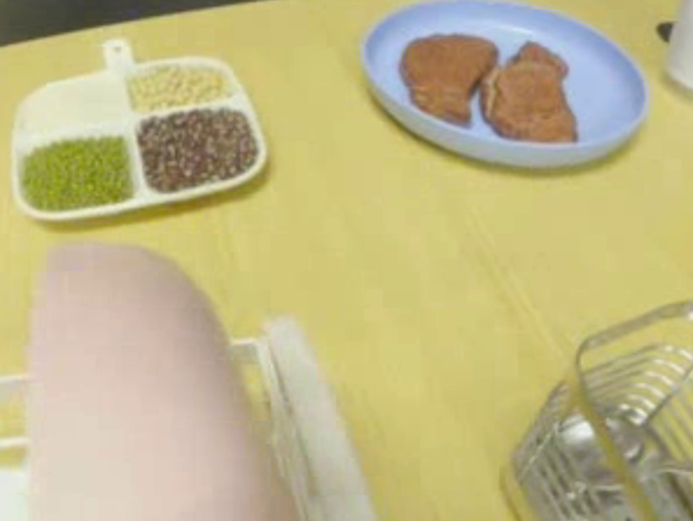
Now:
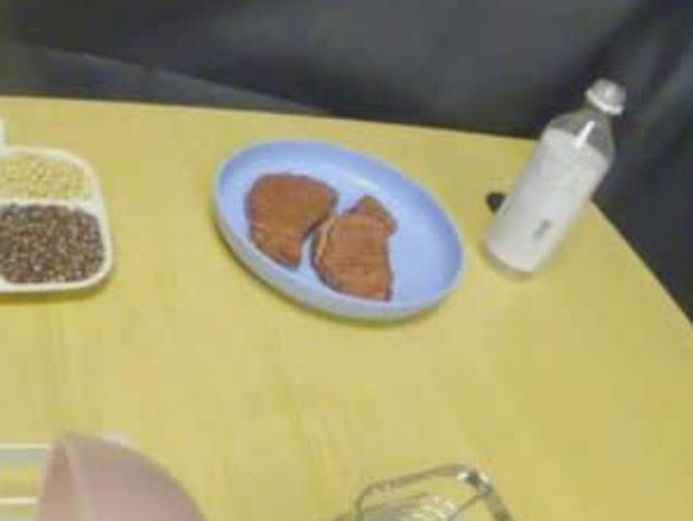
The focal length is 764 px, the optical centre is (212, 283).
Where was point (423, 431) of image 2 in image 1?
[639, 277]
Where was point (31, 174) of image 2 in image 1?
[167, 85]
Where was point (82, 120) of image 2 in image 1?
[213, 26]
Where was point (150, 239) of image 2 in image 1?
[305, 124]
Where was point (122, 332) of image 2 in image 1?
[291, 222]
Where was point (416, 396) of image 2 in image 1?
[628, 245]
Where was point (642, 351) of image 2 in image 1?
out of view
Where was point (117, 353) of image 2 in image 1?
[293, 245]
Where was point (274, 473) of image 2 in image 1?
[481, 345]
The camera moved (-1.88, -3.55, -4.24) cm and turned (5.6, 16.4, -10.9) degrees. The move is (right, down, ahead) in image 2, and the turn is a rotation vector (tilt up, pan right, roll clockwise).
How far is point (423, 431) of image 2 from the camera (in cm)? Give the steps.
In image 1: (639, 277)
Lens distortion: too large to triangulate
Depth ≈ 47.1 cm
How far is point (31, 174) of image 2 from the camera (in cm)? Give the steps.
In image 1: (167, 85)
Lens distortion: too large to triangulate
Depth ≈ 57.1 cm
